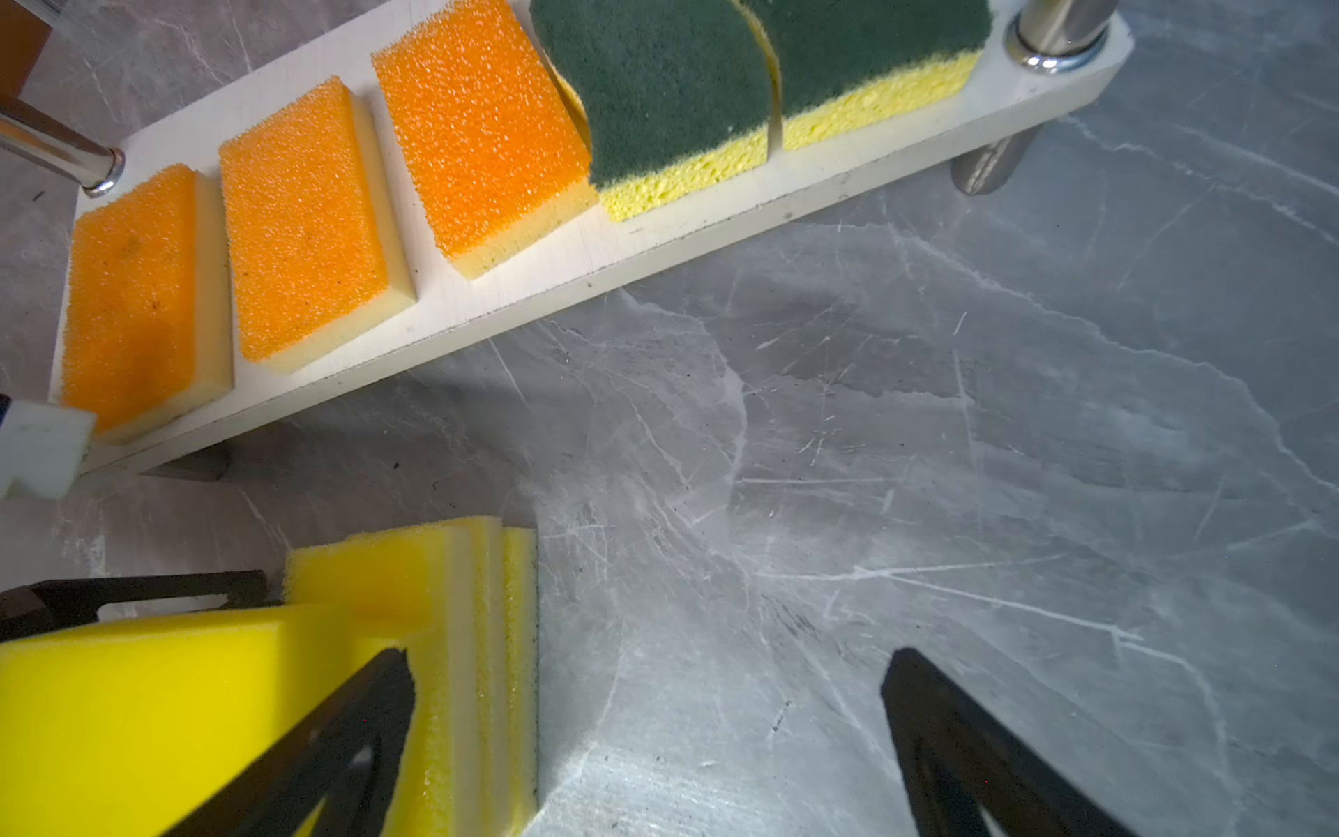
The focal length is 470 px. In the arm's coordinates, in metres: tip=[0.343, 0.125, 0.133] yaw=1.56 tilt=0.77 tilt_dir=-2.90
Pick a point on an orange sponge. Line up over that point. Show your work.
Orange sponge: pixel (314, 236)
Where the gripper would land: (721, 611)
Offset right in the picture ≈ -0.160 m
Offset up in the picture ≈ 0.141 m
Picture right, in the arm's axes = (cos(yaw), sin(yaw)) = (cos(1.56), sin(1.56)) = (0.011, 1.000)
Picture up, in the arm's axes = (-sin(yaw), cos(yaw)) = (-1.000, 0.011)
Move = offset right * picture right + offset up * picture up = -0.160 * (0.011, 1.000) + 0.141 * (-1.000, 0.011) = (-0.143, -0.158) m
Goal = tip + move = (0.343, 0.125) + (-0.143, -0.158) = (0.200, -0.033) m
Length of the move = sqrt((-0.143)^2 + (-0.158)^2) = 0.213 m
Lined up before moving (within 0.02 m)? 0.213 >= 0.02, so no
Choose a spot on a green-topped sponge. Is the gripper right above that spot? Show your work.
Green-topped sponge: pixel (657, 65)
Where the gripper would land: (721, 611)
Offset right in the picture ≈ -0.009 m
Offset up in the picture ≈ 0.184 m
Picture right, in the arm's axes = (cos(yaw), sin(yaw)) = (cos(1.56), sin(1.56)) = (0.011, 1.000)
Picture up, in the arm's axes = (-sin(yaw), cos(yaw)) = (-1.000, 0.011)
Move = offset right * picture right + offset up * picture up = -0.009 * (0.011, 1.000) + 0.184 * (-1.000, 0.011) = (-0.184, -0.007) m
Goal = tip + move = (0.343, 0.125) + (-0.184, -0.007) = (0.159, 0.118) m
Length of the move = sqrt((-0.184)^2 + (-0.007)^2) = 0.184 m
Lined up (within 0.02 m)? 0.184 >= 0.02, so no
